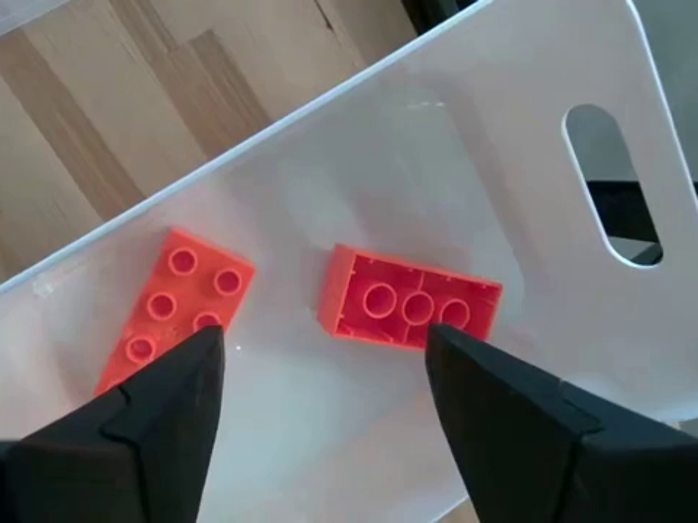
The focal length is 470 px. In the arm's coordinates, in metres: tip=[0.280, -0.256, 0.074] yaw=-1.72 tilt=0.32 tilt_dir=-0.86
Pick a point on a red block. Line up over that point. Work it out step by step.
Red block: at (387, 295)
Spot straight below the gripper: (268, 286)
Offset right in the image ≈ 0.042 m
Offset up in the image ≈ -0.002 m
Image right, in the arm's axes = (cos(yaw), sin(yaw)) = (cos(-1.72), sin(-1.72)) = (-0.149, -0.989)
Image up, in the arm's axes = (-sin(yaw), cos(yaw)) = (0.989, -0.149)
Move = offset right · image right + offset up · image up = 0.042 · (-0.149, -0.989) + (-0.002) · (0.989, -0.149) = (-0.008, -0.041) m
New position = tip + move = (0.280, -0.256) + (-0.008, -0.041) = (0.272, -0.297) m
Length of the move = √((-0.008)² + (-0.041)²) = 0.042 m
Lined up to begin with (within 0.02 m)? 0.042 ≥ 0.02, so no
